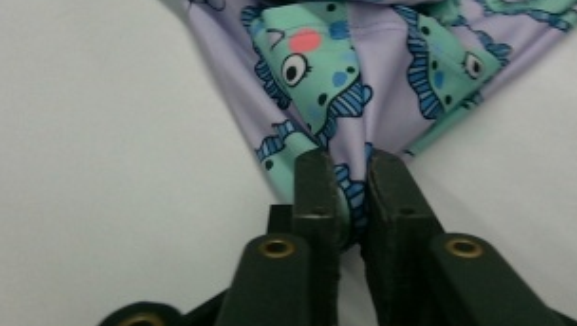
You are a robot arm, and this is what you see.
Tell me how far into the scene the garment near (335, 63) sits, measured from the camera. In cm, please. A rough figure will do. roughly 10 centimeters
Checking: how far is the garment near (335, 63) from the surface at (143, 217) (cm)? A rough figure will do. roughly 7 centimeters
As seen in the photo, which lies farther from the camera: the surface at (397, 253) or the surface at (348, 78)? the surface at (348, 78)
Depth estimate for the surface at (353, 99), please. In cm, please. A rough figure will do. roughly 10 centimeters
